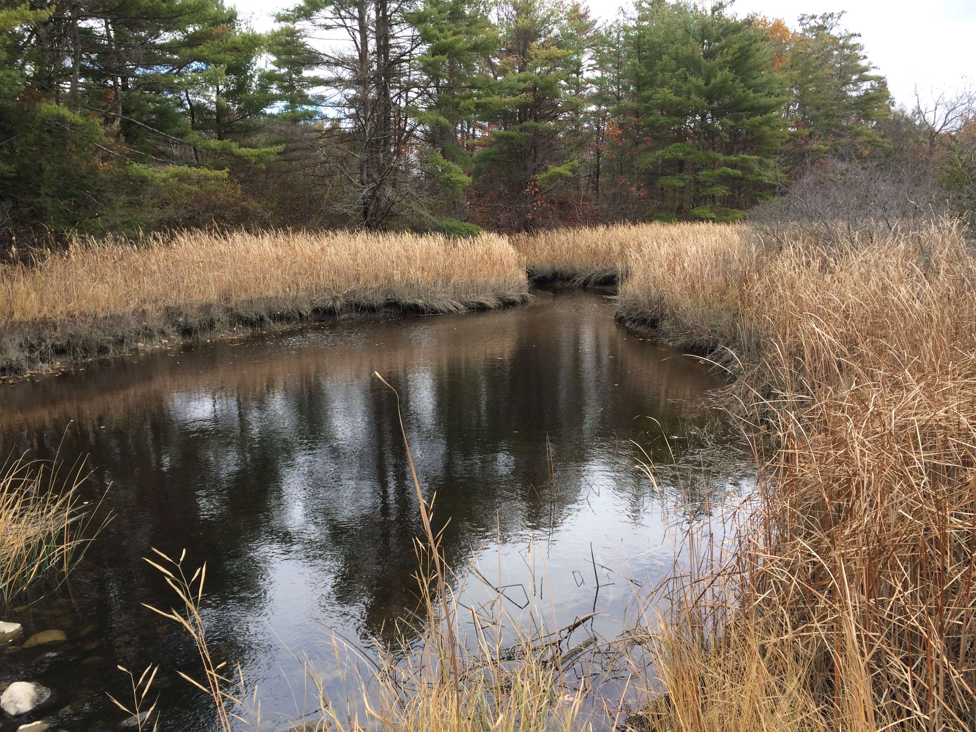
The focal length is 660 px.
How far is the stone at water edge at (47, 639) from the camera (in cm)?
284.2
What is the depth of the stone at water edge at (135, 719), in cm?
236.1
